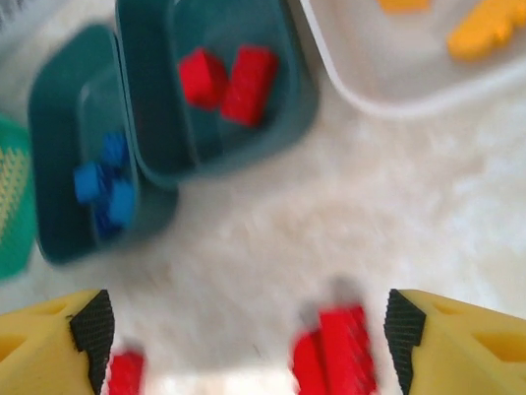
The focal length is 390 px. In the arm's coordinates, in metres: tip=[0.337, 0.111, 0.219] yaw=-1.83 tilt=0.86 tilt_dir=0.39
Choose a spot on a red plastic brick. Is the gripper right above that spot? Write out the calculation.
Red plastic brick: pixel (203, 72)
Where the gripper would land: (423, 264)
Gap right in the image ~ -0.163 m
Gap up in the image ~ 0.166 m
Image right, in the arm's axes = (cos(yaw), sin(yaw)) = (cos(-1.83), sin(-1.83)) = (-0.256, -0.967)
Image up, in the arm's axes = (-sin(yaw), cos(yaw)) = (0.967, -0.256)
Move = gap right * image right + gap up * image up = -0.163 * (-0.256, -0.967) + 0.166 * (0.967, -0.256) = (0.202, 0.115) m
New position = tip + move = (0.337, 0.111) + (0.202, 0.115) = (0.539, 0.226) m
Distance to move = sqrt(0.202**2 + 0.115**2) = 0.232 m
Lined up (within 0.02 m)? 0.232 >= 0.02, so no
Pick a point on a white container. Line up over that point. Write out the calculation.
White container: pixel (388, 62)
Where the gripper would land: (423, 264)
Gap right in the image ~ -0.010 m
Gap up in the image ~ 0.146 m
Image right, in the arm's axes = (cos(yaw), sin(yaw)) = (cos(-1.83), sin(-1.83)) = (-0.256, -0.967)
Image up, in the arm's axes = (-sin(yaw), cos(yaw)) = (0.967, -0.256)
Move = gap right * image right + gap up * image up = -0.010 * (-0.256, -0.967) + 0.146 * (0.967, -0.256) = (0.144, -0.028) m
New position = tip + move = (0.337, 0.111) + (0.144, -0.028) = (0.481, 0.083) m
Distance to move = sqrt(0.144**2 + (-0.028)**2) = 0.147 m
Lined up to begin with (within 0.02 m)? 0.147 >= 0.02, so no
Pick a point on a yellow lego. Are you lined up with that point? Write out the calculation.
Yellow lego: pixel (506, 8)
Where the gripper would land: (423, 264)
Gap right in the image ~ 0.066 m
Gap up in the image ~ 0.149 m
Image right, in the arm's axes = (cos(yaw), sin(yaw)) = (cos(-1.83), sin(-1.83)) = (-0.256, -0.967)
Image up, in the arm's axes = (-sin(yaw), cos(yaw)) = (0.967, -0.256)
Move = gap right * image right + gap up * image up = 0.066 * (-0.256, -0.967) + 0.149 * (0.967, -0.256) = (0.127, -0.102) m
New position = tip + move = (0.337, 0.111) + (0.127, -0.102) = (0.464, 0.009) m
Distance to move = sqrt(0.127**2 + (-0.102)**2) = 0.163 m
Lined up (within 0.02 m)? 0.163 >= 0.02, so no
